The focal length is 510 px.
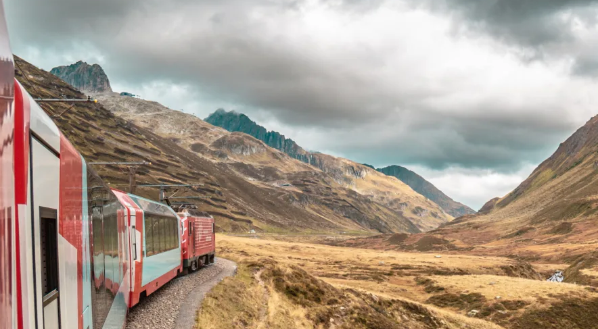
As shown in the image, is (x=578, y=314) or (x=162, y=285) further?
(x=578, y=314)

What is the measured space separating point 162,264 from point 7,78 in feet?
87.4

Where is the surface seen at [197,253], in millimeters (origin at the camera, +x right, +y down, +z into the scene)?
(-7874, 7330, 42725)

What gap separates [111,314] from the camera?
12.5 metres

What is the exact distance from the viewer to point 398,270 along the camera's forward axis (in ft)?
250

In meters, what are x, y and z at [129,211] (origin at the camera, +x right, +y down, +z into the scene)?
(-5.96, 1.76, 19.68)

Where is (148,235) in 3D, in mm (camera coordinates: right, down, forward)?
(-6561, 3268, 24183)

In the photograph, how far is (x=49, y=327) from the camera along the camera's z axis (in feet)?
15.3

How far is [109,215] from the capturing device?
12.8m

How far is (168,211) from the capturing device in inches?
1208

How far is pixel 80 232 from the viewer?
295 inches

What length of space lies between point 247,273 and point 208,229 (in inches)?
424

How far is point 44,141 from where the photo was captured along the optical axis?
5139 millimetres

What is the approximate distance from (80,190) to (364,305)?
27.8 m

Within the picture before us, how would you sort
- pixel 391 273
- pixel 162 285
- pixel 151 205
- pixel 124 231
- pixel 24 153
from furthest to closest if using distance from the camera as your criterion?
pixel 391 273, pixel 162 285, pixel 151 205, pixel 124 231, pixel 24 153

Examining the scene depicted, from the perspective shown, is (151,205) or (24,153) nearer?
(24,153)

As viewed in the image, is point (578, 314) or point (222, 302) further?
point (578, 314)

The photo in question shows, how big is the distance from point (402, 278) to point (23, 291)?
71.5 metres

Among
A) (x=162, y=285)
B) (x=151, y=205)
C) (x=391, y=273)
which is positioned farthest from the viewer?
(x=391, y=273)

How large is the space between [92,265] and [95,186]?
1992mm

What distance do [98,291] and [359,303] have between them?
84.1 ft

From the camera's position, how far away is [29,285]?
376 cm

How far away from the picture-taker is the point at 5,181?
291 cm
